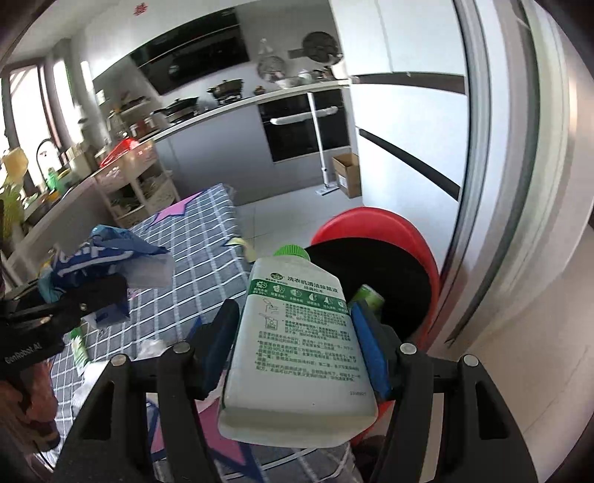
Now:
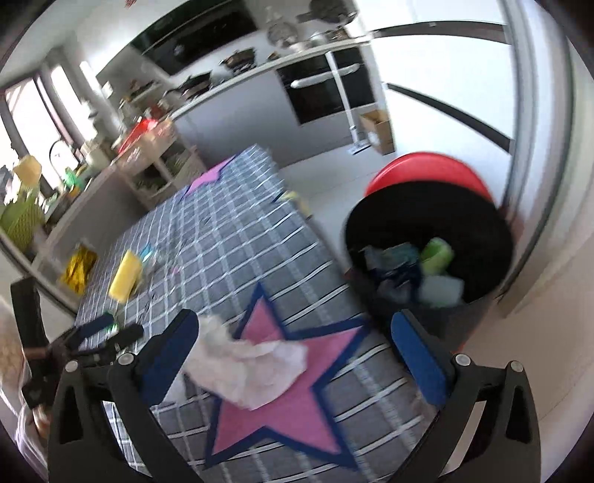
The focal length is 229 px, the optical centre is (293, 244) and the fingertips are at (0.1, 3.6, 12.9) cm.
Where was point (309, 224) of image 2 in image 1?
[249, 270]
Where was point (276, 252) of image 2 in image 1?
[217, 292]
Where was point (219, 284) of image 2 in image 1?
[167, 314]
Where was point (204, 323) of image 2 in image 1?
[151, 344]
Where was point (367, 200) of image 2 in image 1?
[312, 249]
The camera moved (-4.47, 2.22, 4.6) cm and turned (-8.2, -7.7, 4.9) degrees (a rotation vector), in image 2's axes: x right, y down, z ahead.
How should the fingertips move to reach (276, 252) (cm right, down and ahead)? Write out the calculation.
Match in image 1: (217, 292)
Lens distortion: too large to triangulate
Depth ≈ 31.5 cm
Right of the camera = (x - centre x) * depth / focal length = (276 - 293) * 31.5 / 229 = -2.3 cm
Down from the camera = (y - centre y) * depth / focal length = (252 - 244) * 31.5 / 229 = 1.1 cm
Offset = (right, down, depth) - fingertips = (-2.3, 1.1, 31.5) - (0.1, 3.6, 12.9) = (-2.4, -2.5, 18.6) cm
Between the fingers? no
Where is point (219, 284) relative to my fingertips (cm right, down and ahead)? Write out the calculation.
Match in image 1: (167, 314)
Lens distortion: too large to triangulate
Depth ≈ 31.2 cm
Right of the camera ≈ -10.6 cm
Down from the camera ≈ 5.7 cm
Offset = (right, down, depth) - fingertips = (-10.6, 5.7, 31.2) - (0.1, 3.6, 12.9) = (-10.7, 2.1, 18.3) cm
Between the fingers? no
